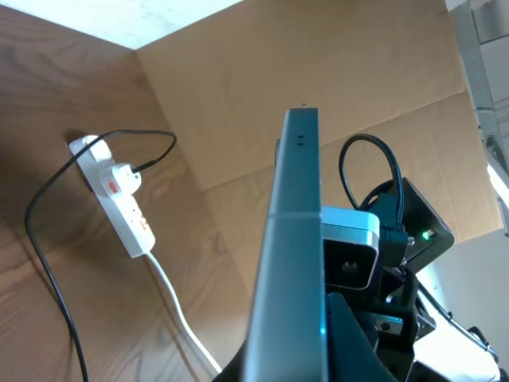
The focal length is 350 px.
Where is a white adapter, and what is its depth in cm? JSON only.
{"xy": [112, 179], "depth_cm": 51.3}
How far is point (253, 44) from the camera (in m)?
0.868
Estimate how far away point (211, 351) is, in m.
0.720
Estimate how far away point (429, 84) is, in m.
0.888
